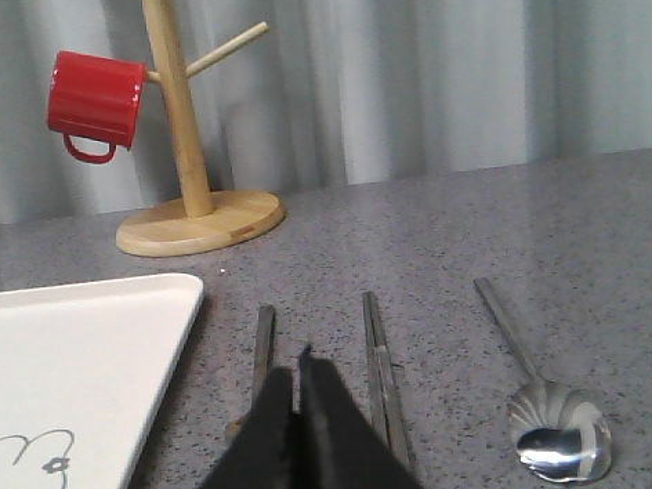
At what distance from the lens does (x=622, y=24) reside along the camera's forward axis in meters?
0.637

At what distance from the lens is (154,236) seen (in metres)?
0.560

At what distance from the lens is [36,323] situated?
1.453 ft

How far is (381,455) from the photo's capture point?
0.278 feet

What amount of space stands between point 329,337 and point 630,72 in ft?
1.455

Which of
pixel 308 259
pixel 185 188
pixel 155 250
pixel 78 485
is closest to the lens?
pixel 78 485

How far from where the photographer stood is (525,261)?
45.2 cm

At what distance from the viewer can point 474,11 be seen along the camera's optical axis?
63.5cm

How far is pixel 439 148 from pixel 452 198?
0.332ft

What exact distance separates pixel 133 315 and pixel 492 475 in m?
0.258

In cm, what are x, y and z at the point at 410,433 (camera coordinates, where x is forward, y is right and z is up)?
(29.4, 3.6, -8.0)

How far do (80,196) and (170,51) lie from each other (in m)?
0.230

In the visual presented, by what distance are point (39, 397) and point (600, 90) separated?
0.562 m

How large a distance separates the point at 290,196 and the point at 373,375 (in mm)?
354

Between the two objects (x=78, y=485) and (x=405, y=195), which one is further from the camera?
(x=405, y=195)

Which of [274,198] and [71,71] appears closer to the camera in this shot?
[71,71]

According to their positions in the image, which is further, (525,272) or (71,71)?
(71,71)

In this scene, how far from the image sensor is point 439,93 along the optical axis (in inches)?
26.25

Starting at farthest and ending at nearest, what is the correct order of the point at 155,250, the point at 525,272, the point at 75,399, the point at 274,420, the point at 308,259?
the point at 155,250 > the point at 308,259 > the point at 525,272 > the point at 75,399 > the point at 274,420

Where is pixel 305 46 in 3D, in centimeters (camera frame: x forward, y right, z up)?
(65.8, -2.0, 19.3)

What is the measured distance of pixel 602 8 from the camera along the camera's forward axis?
25.05 inches

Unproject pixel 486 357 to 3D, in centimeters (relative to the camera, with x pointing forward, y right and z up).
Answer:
(34.5, 7.9, -5.6)

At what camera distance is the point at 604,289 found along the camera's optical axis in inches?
15.76
